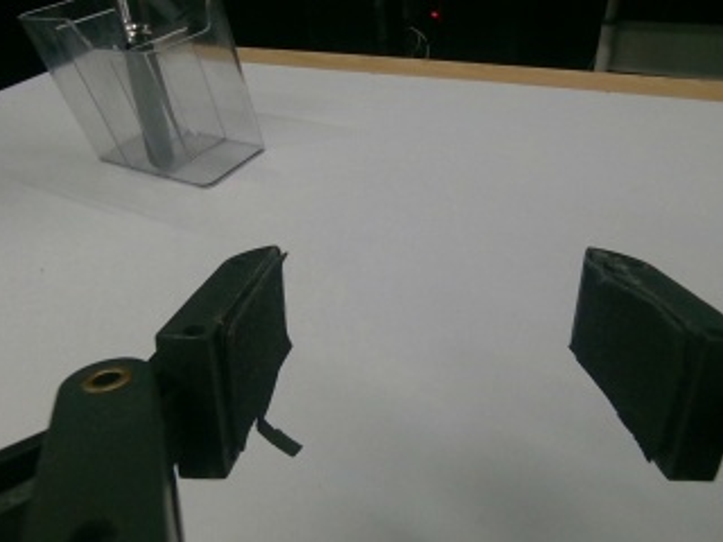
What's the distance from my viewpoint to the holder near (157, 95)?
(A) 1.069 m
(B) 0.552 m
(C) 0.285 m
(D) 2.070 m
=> (C)
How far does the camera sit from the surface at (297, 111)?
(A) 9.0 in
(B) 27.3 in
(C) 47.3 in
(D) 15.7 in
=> (D)
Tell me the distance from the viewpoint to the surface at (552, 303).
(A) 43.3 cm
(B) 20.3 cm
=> (B)
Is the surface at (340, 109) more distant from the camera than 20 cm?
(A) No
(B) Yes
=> (B)
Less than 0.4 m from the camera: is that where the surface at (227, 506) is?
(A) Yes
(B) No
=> (A)
